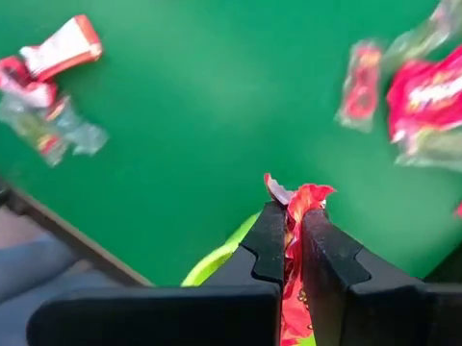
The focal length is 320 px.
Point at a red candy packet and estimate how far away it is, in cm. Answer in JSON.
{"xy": [437, 96], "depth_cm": 26.5}
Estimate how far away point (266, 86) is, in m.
0.29
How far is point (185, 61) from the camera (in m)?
0.29
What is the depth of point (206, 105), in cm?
29.6
